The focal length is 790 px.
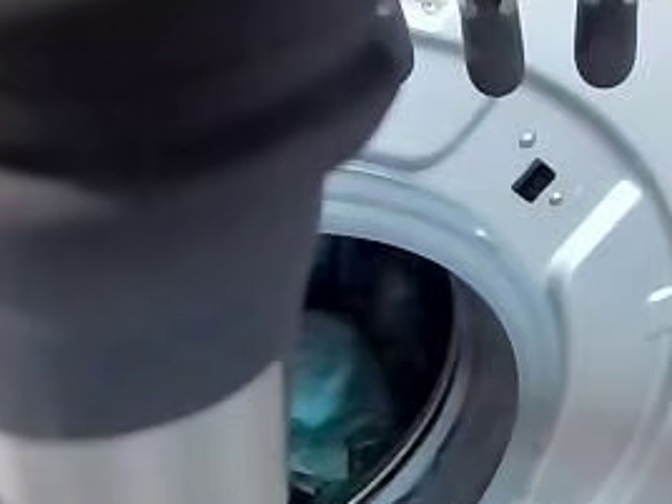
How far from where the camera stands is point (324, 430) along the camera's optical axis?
49.7 cm

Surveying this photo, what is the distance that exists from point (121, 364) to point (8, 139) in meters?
0.020

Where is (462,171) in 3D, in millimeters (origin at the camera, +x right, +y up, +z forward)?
(46, 29, 282)

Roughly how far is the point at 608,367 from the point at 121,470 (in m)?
0.333

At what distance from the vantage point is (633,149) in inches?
11.66

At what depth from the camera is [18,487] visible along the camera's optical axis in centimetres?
7.6

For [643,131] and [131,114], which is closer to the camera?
[131,114]

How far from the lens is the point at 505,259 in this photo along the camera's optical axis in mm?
307

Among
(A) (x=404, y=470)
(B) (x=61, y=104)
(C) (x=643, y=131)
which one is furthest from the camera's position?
(A) (x=404, y=470)

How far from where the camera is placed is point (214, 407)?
0.233 ft

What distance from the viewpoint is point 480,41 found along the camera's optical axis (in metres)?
0.161

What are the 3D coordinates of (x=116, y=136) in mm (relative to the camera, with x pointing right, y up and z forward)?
(-14, 8, 55)

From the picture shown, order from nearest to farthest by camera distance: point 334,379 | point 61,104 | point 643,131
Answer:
point 61,104
point 643,131
point 334,379

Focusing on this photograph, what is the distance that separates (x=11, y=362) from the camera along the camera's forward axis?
6.6 centimetres

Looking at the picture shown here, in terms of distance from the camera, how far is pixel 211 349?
68 mm

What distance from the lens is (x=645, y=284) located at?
1.127 ft

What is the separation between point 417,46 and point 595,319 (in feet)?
0.548

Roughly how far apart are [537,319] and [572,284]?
0.022 metres

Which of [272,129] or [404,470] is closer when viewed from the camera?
[272,129]

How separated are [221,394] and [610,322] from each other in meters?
0.311

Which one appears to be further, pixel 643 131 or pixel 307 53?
pixel 643 131

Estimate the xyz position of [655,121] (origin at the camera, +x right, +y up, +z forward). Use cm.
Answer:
(12.5, 5.1, 29.3)
